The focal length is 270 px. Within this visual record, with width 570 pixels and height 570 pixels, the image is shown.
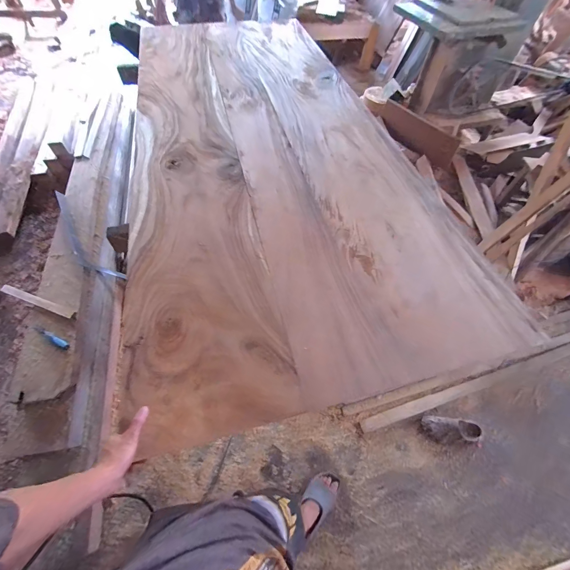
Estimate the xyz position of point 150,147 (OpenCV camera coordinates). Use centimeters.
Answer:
(-52.2, -53.3, 103.6)

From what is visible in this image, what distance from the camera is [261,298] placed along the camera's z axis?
697 mm

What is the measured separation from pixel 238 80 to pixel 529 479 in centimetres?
236.9

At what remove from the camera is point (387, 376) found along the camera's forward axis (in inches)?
23.93

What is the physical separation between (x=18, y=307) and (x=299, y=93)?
1.965 meters

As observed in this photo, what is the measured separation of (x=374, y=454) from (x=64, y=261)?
5.791 feet

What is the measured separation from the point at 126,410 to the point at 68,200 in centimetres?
157.9

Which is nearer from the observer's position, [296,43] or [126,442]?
[126,442]

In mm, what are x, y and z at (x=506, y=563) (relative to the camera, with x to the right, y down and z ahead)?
(868, 1090, 1047)

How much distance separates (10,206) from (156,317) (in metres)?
2.000

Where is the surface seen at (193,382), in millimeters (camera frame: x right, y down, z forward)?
(-201, 213, 583)

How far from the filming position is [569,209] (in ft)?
4.646

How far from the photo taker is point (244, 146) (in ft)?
3.476

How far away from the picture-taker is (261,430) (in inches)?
49.66

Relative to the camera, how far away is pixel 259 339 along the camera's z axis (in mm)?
637

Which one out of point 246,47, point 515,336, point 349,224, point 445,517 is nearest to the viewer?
point 515,336

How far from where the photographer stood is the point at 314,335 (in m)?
0.648

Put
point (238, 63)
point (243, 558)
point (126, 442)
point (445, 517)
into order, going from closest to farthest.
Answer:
point (243, 558) → point (126, 442) → point (445, 517) → point (238, 63)

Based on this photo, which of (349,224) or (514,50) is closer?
(349,224)

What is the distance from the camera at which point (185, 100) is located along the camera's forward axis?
123.9 cm

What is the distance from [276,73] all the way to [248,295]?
1340mm

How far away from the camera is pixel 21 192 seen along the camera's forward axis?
1909mm

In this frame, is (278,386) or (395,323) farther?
(395,323)
